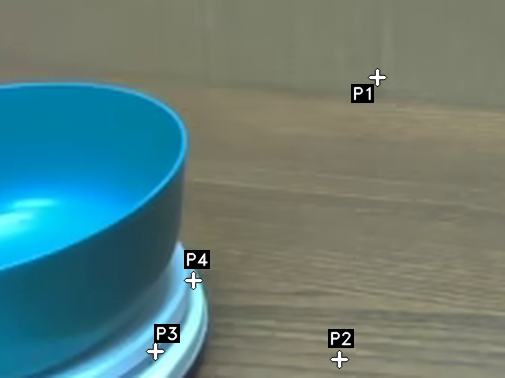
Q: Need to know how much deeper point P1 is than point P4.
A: 9.2 in
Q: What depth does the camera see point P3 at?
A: 14.1 in
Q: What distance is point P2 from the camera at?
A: 15.0 in
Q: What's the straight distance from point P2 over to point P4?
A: 3.0 in
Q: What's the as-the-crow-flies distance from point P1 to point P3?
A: 13.5 in
